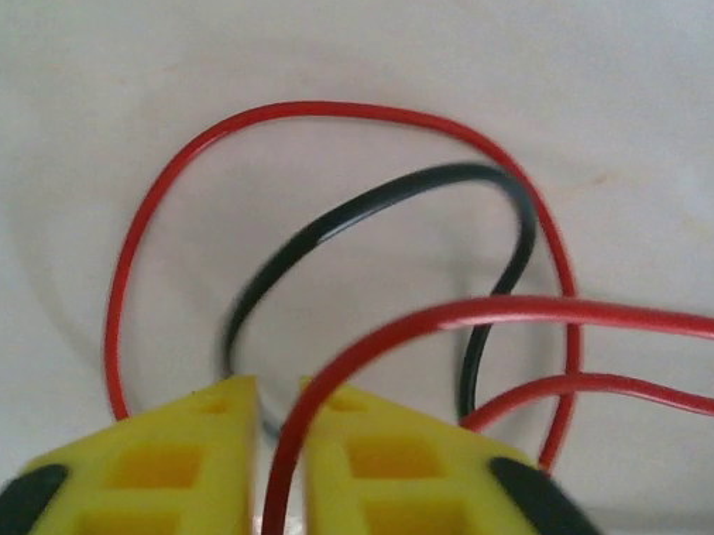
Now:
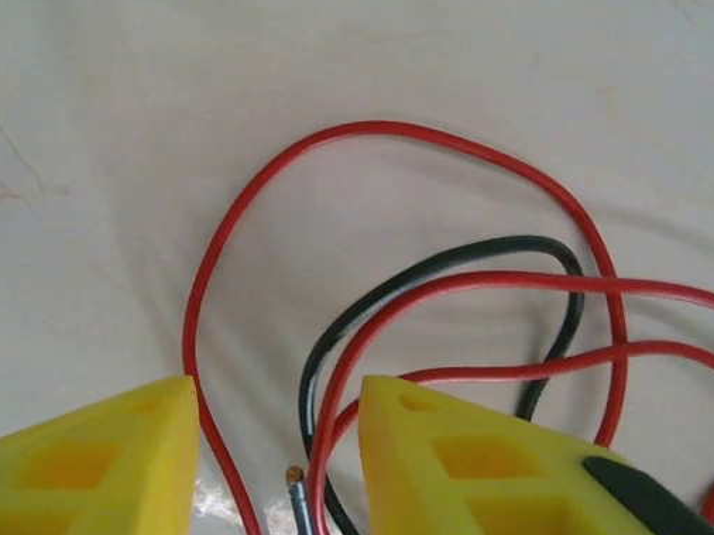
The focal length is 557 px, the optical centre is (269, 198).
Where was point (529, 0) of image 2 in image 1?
[283, 13]
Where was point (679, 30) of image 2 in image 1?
[452, 20]
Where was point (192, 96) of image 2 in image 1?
out of view
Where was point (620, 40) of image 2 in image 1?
[390, 41]
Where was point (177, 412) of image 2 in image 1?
on the gripper
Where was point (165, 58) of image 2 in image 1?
out of view
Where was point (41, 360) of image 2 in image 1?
out of view
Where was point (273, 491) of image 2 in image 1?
out of view
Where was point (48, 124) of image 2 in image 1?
out of view
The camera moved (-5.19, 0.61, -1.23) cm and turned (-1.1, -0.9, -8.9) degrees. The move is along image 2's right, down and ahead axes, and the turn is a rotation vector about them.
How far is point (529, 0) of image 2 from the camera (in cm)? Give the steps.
In image 1: (283, 13)
Lens distortion: small
With the camera's turn undone = (283, 13) rotated by (1.1, 0.9, 8.9) degrees = (321, 6)
Shift in x = 321 - 529 = -208 px
Pixels from centre = 321 - 269 = 52 px
Depth = (focal length × move right - pixels from centre × move ahead) / shift = (557 × (-5.19) - 52 × (-1.23)) / (-208) = (-2890.83 - (-63.96)) / (-208) = -2826.87 / (-208) = 13.6 cm
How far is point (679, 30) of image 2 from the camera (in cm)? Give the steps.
In image 1: (452, 20)
Lens distortion: small
With the camera's turn undone = (452, 20) rotated by (1.1, 0.9, 8.9) degrees = (489, 39)
Shift in x = 489 - 679 = -190 px
Pixels from centre = 489 - 269 = 220 px
Depth = (focal length × move right - pixels from centre × move ahead) / shift = (557 × (-5.19) - 220 × (-1.23)) / (-190) = (-2890.83 - (-270.6)) / (-190) = -2620.23 / (-190) = 13.8 cm
